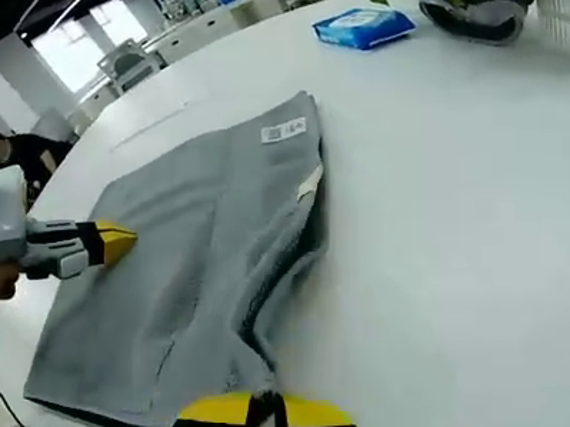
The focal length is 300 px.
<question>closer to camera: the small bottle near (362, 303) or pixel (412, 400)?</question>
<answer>not found</answer>
